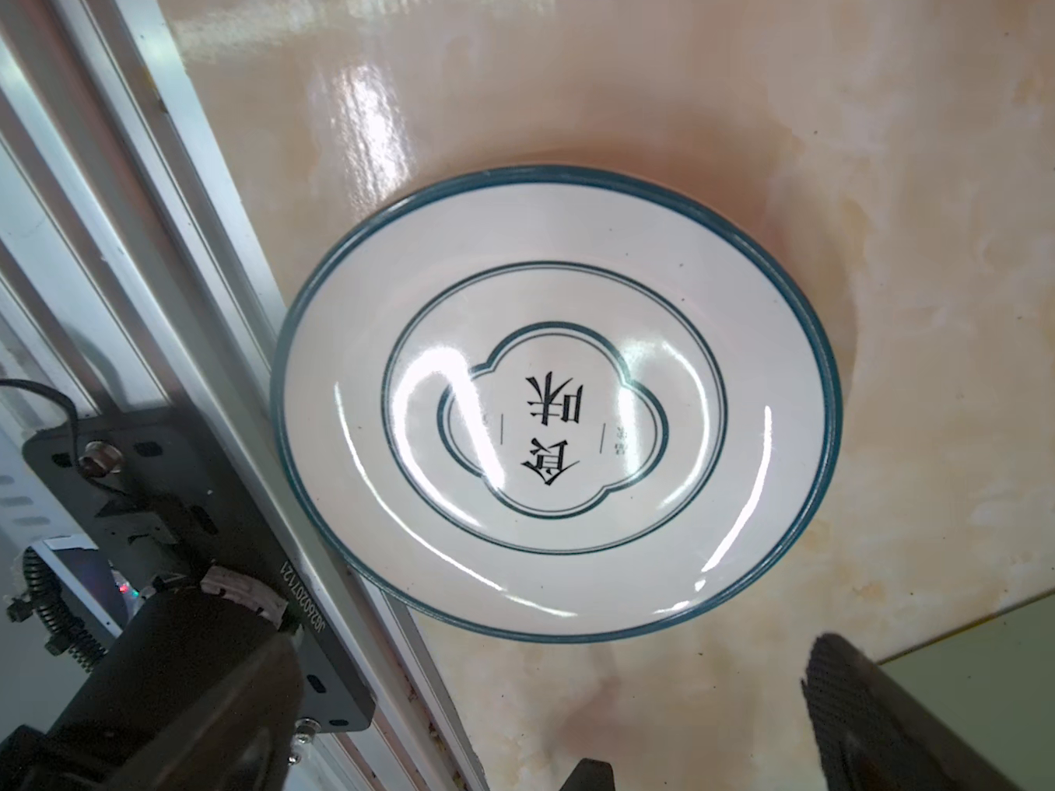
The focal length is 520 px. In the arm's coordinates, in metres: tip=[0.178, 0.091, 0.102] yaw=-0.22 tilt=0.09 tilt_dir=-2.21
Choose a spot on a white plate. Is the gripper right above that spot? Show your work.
White plate: at (560, 411)
Where the gripper would land: (560, 375)
Offset right in the image ≈ 0.000 m
Offset up in the image ≈ -0.013 m
Image right, in the arm's axes = (cos(yaw), sin(yaw)) = (cos(-0.22), sin(-0.22)) = (0.976, -0.218)
Image up, in the arm's axes = (-sin(yaw), cos(yaw)) = (0.218, 0.976)
Move = offset right × image right + offset up × image up = 0.000 × (0.976, -0.218) + (-0.013) × (0.218, 0.976) = (-0.003, -0.013) m
New position = tip + move = (0.178, 0.091) + (-0.003, -0.013) = (0.175, 0.078) m
Length of the move = √((-0.003)² + (-0.013)²) = 0.013 m
Lined up (within 0.02 m)? 0.013 < 0.02, so yes
